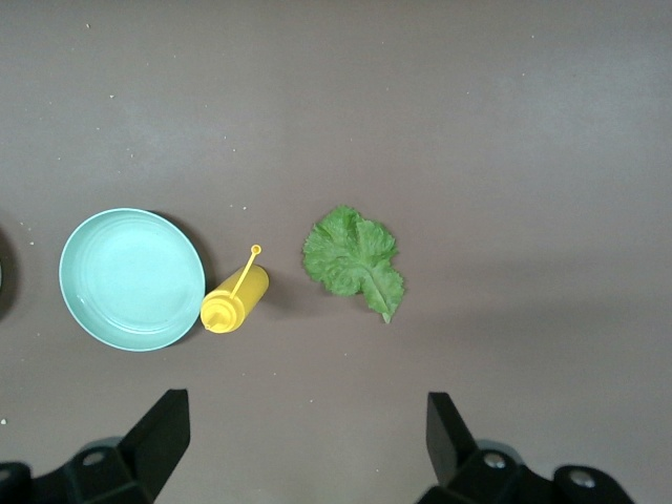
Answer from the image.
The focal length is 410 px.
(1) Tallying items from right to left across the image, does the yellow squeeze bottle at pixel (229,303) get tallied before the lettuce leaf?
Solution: No.
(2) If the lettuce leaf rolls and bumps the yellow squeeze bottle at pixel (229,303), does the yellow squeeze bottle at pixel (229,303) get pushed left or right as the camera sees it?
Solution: Left.
